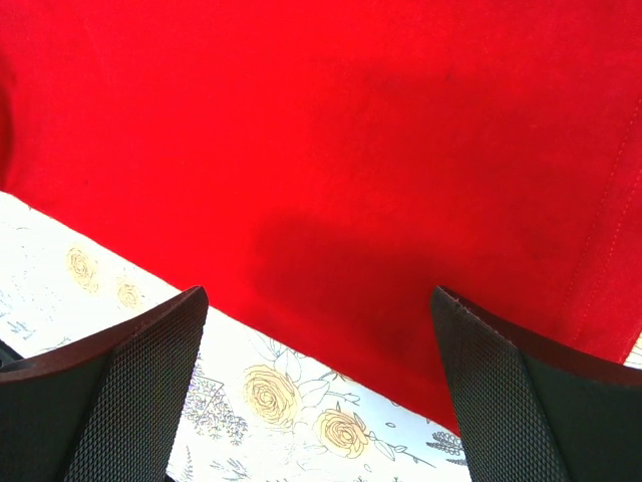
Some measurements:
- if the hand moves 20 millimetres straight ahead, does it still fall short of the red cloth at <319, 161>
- Yes.
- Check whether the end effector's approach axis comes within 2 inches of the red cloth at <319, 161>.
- Yes.
